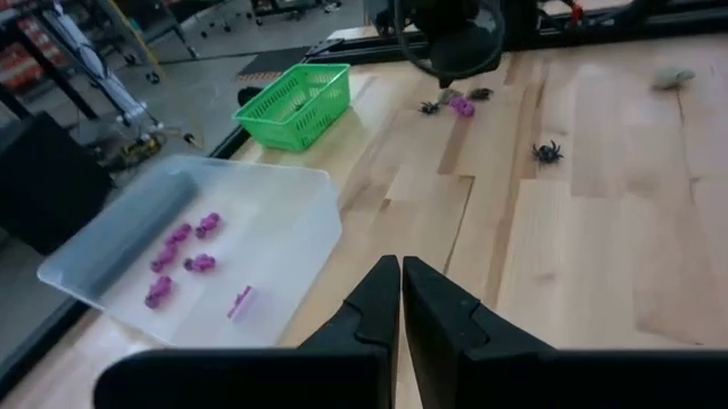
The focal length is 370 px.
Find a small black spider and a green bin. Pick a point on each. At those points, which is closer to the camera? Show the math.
Small black spider: at (547, 155), depth ≈ 37.0 cm
Green bin: at (284, 132), depth ≈ 47.1 cm
Comparison: 37.0 < 47.1
Answer: small black spider
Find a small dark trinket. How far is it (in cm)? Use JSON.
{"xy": [481, 94], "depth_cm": 47.9}
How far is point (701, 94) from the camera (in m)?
0.37
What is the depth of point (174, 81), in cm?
365.8
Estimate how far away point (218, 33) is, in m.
4.39
